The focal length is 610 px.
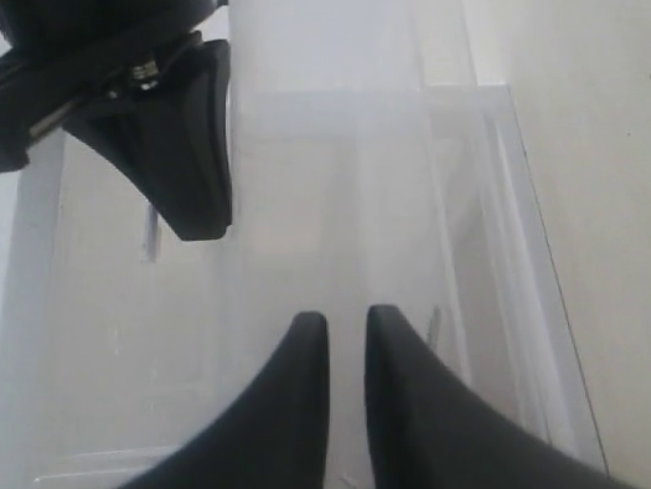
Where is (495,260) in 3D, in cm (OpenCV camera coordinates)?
(9.1, 0.8, 32.7)

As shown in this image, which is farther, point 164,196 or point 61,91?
point 164,196

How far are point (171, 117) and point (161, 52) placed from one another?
21 millimetres

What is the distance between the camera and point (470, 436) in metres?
0.07

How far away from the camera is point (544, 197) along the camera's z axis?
291mm

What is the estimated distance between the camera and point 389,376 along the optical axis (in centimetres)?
9.1

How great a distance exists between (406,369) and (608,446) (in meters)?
0.20

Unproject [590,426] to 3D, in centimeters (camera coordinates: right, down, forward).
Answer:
(11.1, 7.6, 26.0)

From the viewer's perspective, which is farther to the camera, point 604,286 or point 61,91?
point 604,286

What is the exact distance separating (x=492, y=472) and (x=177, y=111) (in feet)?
0.58

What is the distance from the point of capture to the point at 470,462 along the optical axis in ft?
0.21

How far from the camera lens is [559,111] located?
272 mm

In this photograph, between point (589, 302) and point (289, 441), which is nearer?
point (289, 441)

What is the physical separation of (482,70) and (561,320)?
0.16m

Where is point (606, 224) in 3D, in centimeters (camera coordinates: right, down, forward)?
(11.1, -0.8, 24.1)

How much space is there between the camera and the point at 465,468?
0.06 meters

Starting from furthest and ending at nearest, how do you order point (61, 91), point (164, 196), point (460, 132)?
point (460, 132)
point (164, 196)
point (61, 91)

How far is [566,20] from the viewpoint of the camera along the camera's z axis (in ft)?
0.86

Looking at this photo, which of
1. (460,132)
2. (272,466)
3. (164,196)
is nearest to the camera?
(272,466)

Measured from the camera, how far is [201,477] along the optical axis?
66mm

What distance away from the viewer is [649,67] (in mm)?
210

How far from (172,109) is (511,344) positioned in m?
0.20

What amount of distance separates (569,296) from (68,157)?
24.1cm
